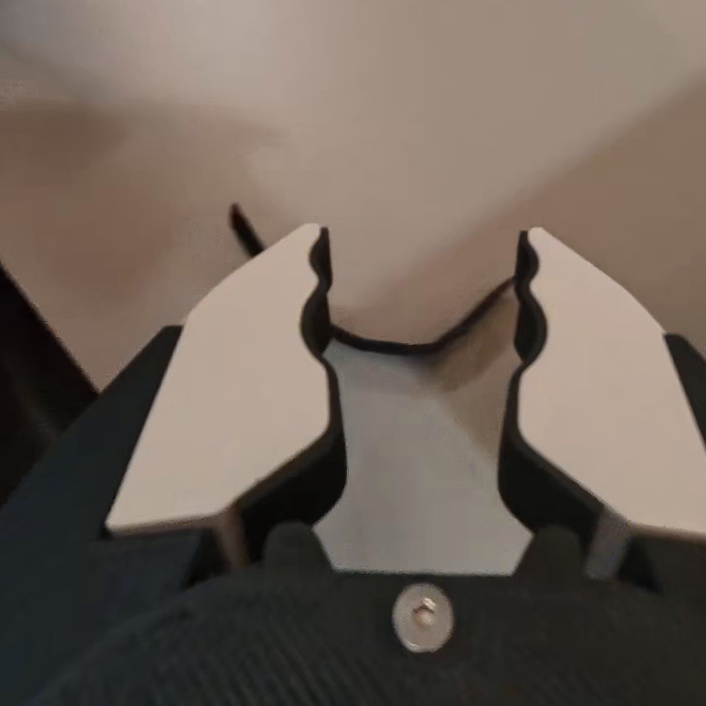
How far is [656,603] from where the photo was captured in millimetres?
54

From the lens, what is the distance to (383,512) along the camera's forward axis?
21.2 centimetres

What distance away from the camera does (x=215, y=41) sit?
0.221 m

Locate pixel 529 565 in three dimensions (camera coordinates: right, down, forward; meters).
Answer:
(0.021, 0.023, 0.062)

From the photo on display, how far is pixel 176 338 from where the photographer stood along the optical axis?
96mm

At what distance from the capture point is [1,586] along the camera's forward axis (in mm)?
67

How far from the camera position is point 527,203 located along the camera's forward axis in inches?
8.65

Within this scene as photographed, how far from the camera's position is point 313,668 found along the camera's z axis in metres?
0.054

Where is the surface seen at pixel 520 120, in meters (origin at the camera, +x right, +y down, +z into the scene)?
(0.081, -0.112, 0.222)

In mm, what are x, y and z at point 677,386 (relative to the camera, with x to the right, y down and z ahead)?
(52, 5, 78)

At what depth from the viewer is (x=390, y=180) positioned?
219mm

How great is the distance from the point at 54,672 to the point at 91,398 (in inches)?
8.99

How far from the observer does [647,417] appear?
0.074 meters
